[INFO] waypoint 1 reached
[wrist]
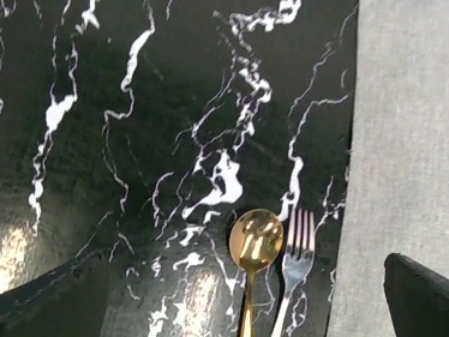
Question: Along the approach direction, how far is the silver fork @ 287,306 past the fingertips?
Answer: 9.1 centimeters

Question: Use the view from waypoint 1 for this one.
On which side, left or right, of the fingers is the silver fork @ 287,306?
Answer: Right

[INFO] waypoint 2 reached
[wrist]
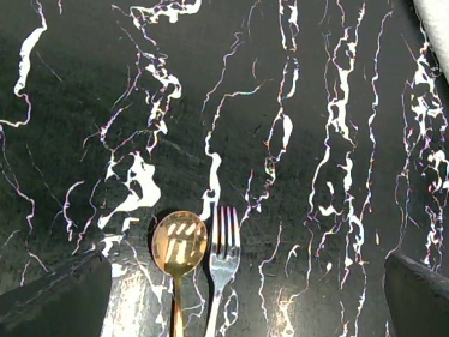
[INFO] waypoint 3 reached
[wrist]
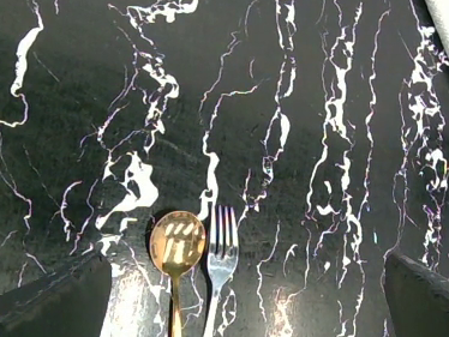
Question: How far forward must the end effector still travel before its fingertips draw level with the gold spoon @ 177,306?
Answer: 7.8 centimeters

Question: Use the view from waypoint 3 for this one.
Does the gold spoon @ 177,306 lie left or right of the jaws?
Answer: Left

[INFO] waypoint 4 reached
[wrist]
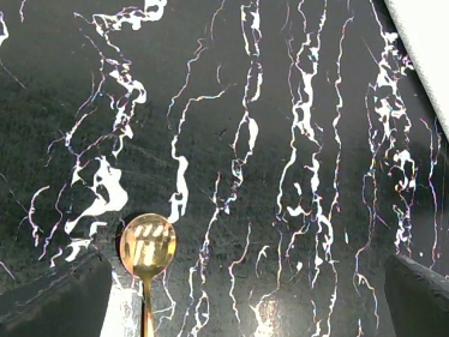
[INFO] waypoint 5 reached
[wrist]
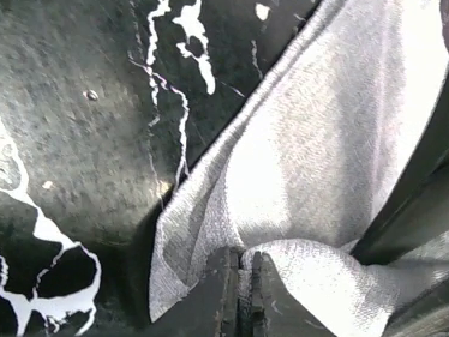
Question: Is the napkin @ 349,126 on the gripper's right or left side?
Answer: Right

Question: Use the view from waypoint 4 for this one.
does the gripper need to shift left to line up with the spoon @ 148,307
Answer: Yes

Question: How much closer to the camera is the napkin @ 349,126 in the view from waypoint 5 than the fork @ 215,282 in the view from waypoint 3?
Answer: 14.1 centimeters

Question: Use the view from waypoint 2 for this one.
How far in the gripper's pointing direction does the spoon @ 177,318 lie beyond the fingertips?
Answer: 7.0 centimeters

